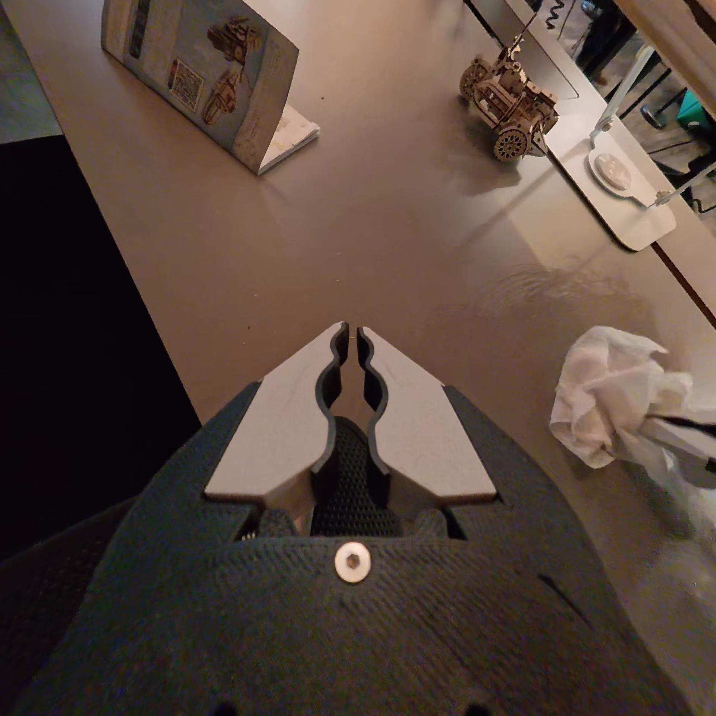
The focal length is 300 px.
<question>What's the camera's distance to pixel [697, 14]?
A) 27.2 cm B) 39.6 cm</question>
<answer>A)</answer>
<question>What is the range offset of pixel [654, 354] behind pixel [614, 493]?
A) 7.7 cm B) 11.7 cm C) 5.1 cm D) 3.4 cm</question>
<answer>A)</answer>
<question>Which of these two is further from the camera: pixel [522, 159], pixel [322, 201]?
A) pixel [322, 201] B) pixel [522, 159]</question>
<answer>B)</answer>
<question>What's the depth of pixel [683, 401] in this frame?
A) 38.1 cm B) 55.0 cm C) 79.5 cm D) 26.3 cm</question>
<answer>D)</answer>
